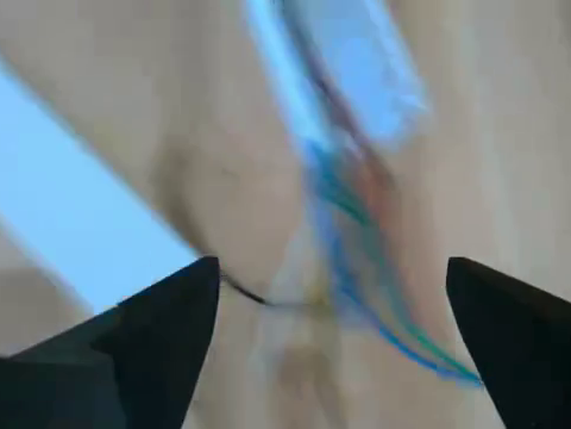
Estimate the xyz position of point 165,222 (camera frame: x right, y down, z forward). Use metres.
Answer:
(-0.057, 0.004, 0.188)

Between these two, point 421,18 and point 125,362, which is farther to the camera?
point 421,18

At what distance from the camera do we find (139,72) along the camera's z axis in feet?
0.646

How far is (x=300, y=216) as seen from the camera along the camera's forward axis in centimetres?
19.2

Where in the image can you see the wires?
(351, 256)

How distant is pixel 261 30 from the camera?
0.205m

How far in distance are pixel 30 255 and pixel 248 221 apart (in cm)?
10.0

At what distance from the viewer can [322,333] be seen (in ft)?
0.606

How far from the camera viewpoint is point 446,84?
21.0cm

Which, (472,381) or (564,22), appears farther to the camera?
(564,22)

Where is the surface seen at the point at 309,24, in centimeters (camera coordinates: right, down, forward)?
(1.3, -10.2, 20.7)

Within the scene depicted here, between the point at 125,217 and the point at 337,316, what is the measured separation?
112mm

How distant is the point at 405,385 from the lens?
18.4 cm

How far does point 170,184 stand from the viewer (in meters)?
0.191

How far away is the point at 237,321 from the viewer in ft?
0.596

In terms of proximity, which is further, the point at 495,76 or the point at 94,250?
the point at 495,76

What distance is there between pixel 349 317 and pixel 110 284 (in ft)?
0.372

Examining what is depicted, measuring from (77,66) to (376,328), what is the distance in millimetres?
196
